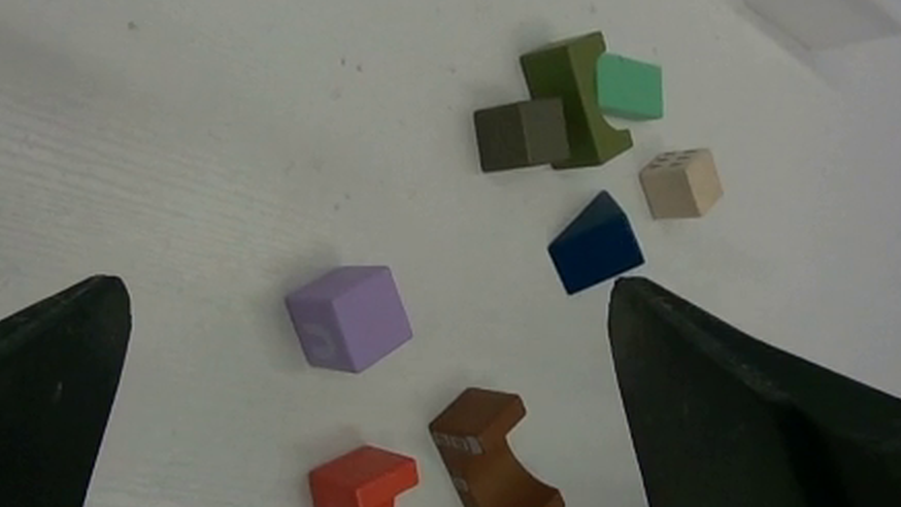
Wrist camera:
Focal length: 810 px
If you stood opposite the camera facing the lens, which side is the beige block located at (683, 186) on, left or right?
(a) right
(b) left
b
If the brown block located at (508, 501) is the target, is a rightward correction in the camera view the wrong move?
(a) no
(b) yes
a
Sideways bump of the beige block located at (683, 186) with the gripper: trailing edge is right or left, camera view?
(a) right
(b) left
b
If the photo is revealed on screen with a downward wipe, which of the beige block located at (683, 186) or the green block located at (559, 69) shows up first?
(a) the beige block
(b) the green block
b
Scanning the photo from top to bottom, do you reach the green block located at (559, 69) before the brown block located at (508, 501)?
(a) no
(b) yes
b
